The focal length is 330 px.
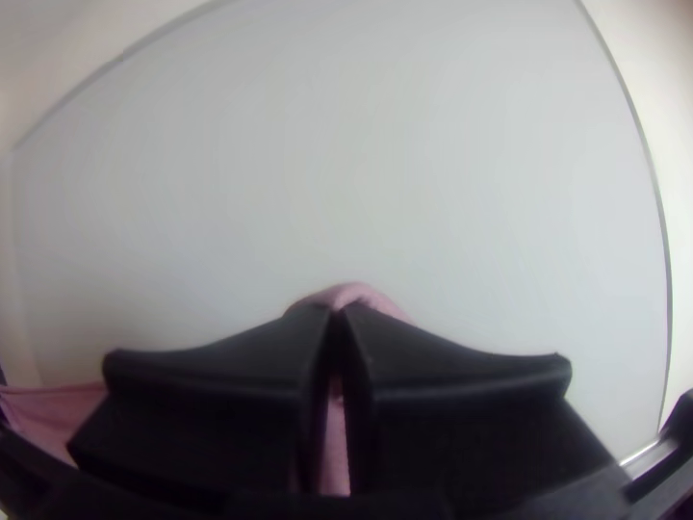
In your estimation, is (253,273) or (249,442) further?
(253,273)

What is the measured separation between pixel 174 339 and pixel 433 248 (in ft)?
1.828

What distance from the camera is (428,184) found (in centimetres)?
55.0

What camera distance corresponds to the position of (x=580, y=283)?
0.527 metres

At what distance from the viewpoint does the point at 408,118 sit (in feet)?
1.789

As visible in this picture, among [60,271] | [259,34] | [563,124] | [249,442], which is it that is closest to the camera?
[249,442]

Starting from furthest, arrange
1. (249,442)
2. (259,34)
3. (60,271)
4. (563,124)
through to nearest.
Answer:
(60,271) → (259,34) → (563,124) → (249,442)

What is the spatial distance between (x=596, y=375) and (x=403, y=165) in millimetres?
613

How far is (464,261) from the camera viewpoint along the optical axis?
0.552 meters

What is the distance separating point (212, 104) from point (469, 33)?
0.553 m

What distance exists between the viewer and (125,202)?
24.76 inches

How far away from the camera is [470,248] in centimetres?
55.0

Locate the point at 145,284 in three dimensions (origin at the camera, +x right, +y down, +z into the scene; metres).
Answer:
(-0.440, 0.066, 0.633)

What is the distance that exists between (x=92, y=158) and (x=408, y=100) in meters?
0.780

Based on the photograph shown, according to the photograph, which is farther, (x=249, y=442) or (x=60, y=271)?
(x=60, y=271)

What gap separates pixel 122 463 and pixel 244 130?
0.641 m

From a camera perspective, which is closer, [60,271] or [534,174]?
[534,174]

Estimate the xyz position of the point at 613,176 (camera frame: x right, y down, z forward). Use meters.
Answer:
(0.553, -0.150, 0.500)

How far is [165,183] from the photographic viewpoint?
61.1 cm

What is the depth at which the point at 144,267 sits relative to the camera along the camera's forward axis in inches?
24.83

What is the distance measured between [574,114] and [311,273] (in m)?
0.612

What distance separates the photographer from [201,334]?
0.621 meters

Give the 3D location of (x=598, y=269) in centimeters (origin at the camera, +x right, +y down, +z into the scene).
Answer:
(50.0, 3.5, 51.9)
